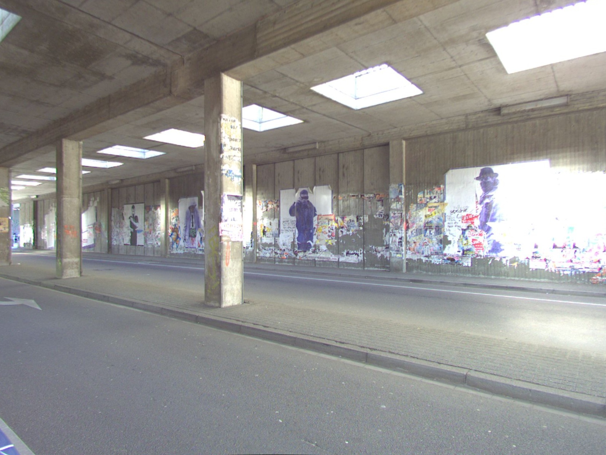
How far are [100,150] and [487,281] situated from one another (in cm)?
1499

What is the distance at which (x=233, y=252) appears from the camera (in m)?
6.68

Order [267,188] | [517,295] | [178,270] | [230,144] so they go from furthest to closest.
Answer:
[267,188] → [178,270] → [517,295] → [230,144]

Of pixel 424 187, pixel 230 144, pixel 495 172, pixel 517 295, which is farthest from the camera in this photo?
pixel 424 187

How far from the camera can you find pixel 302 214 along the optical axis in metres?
15.9

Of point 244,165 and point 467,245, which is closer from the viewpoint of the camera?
point 244,165

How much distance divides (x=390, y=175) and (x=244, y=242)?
8010 mm

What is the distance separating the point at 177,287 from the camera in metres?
9.88

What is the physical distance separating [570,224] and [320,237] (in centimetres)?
797

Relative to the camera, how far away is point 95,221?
27.4m

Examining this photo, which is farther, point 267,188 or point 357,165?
point 267,188

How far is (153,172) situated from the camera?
21.4 metres

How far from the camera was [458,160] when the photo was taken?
483 inches

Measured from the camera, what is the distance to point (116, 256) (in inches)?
940

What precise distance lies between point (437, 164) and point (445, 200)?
1.17 metres

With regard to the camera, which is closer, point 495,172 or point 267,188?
point 495,172

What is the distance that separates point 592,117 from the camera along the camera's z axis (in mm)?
10426

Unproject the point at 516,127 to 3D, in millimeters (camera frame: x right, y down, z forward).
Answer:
(6163, -2824, 11453)

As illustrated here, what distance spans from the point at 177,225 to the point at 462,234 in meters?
15.0

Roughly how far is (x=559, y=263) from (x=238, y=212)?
29.9 feet

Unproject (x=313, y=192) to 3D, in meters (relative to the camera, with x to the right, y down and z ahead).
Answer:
(0.41, -1.38, 15.62)

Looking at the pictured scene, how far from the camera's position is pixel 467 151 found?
39.9 ft

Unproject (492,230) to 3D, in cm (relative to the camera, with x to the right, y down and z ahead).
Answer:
(562, 8, 1176)
